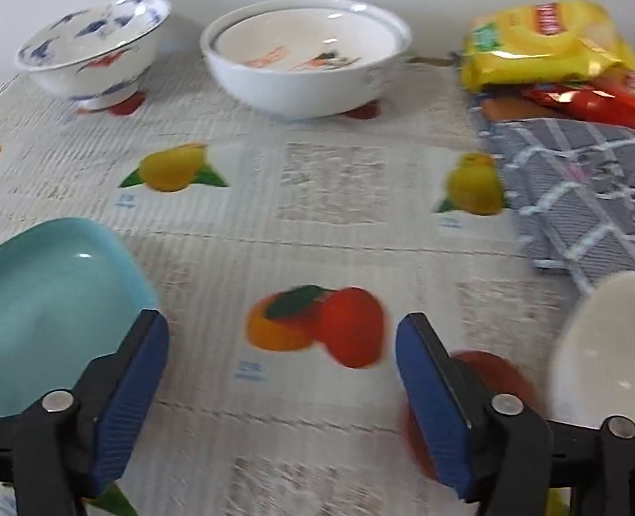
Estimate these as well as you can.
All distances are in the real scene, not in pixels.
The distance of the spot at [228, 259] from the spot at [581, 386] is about 22.1 centimeters.
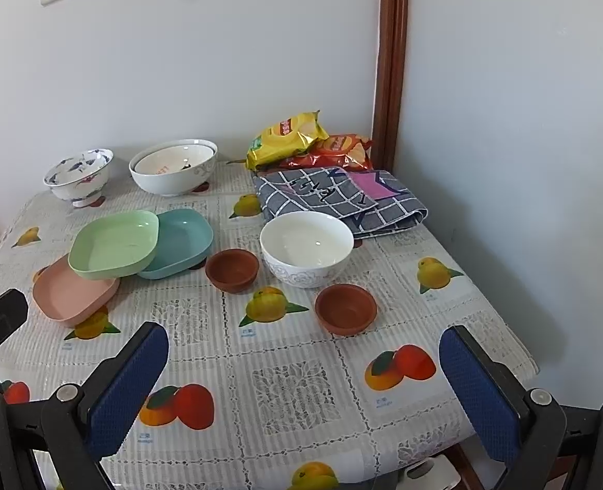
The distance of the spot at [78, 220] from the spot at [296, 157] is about 48.6 centimeters.
